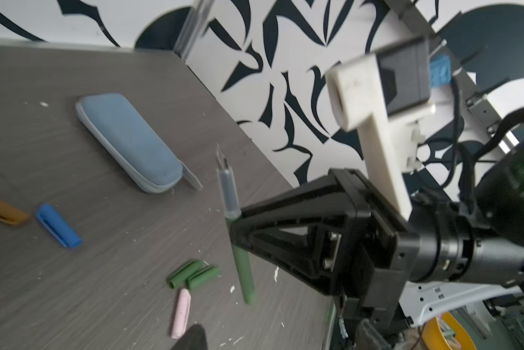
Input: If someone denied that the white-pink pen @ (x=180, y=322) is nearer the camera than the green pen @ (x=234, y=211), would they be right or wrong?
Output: Right
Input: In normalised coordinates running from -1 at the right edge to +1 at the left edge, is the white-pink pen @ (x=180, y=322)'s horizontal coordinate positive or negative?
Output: Positive
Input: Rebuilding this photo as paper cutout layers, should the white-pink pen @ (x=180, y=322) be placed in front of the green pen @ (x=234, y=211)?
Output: No
